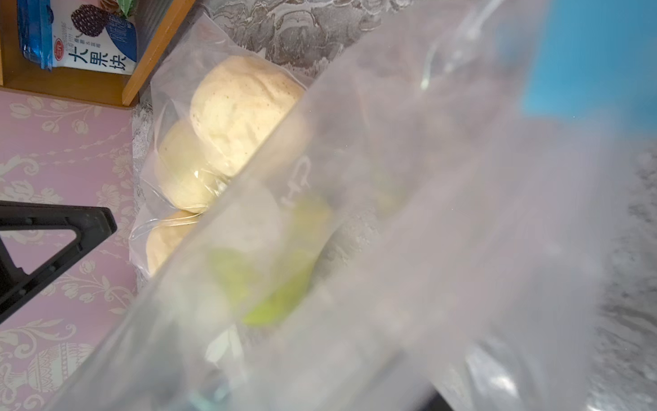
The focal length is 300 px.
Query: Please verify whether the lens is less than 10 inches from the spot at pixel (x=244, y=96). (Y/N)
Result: Y
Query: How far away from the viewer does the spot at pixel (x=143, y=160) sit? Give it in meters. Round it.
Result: 0.47 meters
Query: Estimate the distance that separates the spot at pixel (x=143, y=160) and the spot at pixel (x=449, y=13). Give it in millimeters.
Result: 479 millimeters
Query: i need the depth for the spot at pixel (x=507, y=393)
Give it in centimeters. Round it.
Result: 14 centimeters
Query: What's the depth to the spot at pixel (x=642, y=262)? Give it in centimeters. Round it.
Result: 11 centimeters
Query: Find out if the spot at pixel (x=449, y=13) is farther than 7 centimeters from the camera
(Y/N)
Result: Y
